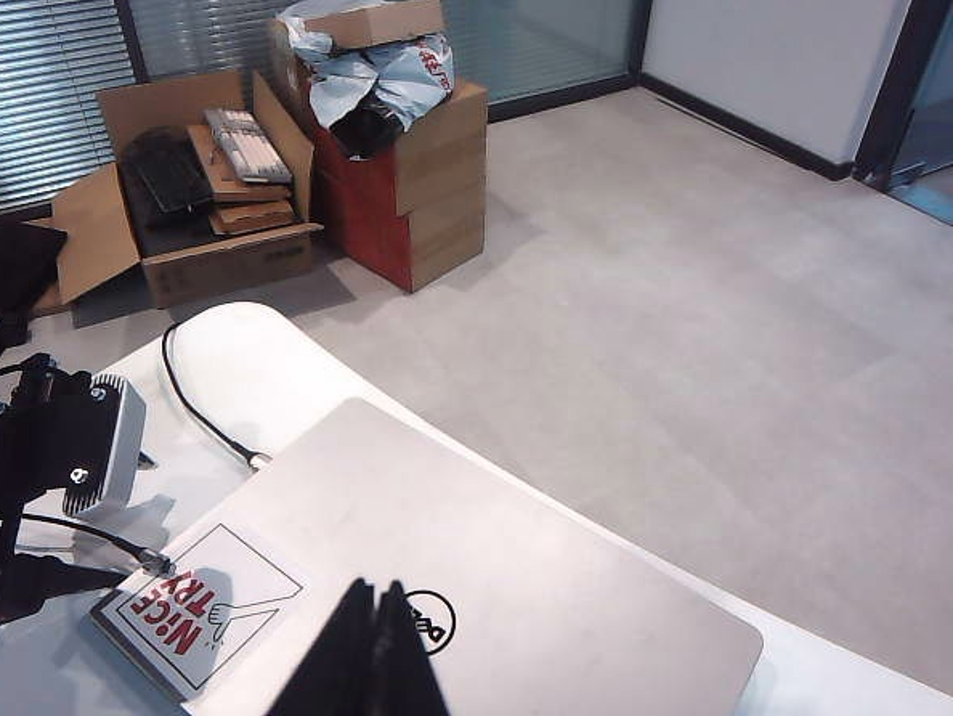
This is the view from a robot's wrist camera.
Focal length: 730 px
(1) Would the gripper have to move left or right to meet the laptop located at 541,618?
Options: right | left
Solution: right
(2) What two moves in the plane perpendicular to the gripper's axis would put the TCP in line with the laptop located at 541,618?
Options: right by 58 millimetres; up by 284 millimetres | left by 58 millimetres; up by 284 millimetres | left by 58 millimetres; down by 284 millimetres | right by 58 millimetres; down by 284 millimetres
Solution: right by 58 millimetres; down by 284 millimetres
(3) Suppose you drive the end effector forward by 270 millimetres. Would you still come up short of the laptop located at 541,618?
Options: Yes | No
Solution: No
